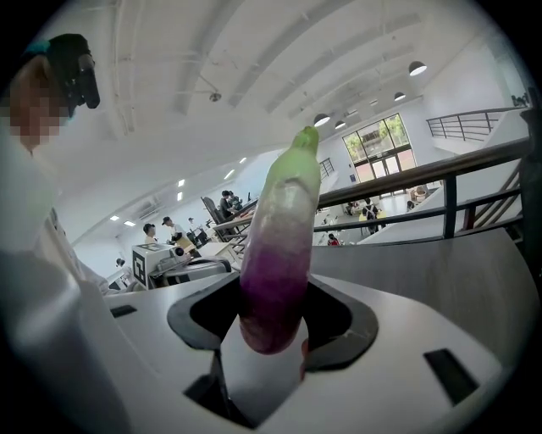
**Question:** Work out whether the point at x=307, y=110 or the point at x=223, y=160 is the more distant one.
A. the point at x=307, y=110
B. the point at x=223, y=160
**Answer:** A.

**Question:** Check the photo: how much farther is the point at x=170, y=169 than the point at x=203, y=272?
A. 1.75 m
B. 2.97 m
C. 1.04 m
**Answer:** A.

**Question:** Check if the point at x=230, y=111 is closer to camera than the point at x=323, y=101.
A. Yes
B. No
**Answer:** A.

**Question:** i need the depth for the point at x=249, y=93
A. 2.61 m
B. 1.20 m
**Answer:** A.

